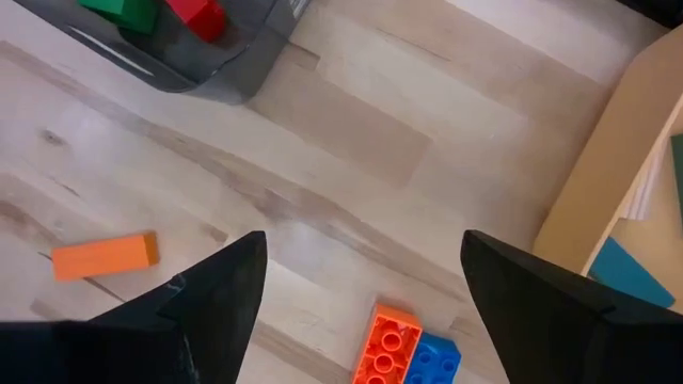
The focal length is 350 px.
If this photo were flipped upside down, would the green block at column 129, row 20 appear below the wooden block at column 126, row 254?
Yes

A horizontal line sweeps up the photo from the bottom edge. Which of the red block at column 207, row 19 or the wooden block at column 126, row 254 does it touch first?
The wooden block

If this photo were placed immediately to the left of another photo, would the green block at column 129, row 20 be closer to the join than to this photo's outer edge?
No

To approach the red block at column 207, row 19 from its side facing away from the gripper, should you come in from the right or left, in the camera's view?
Left

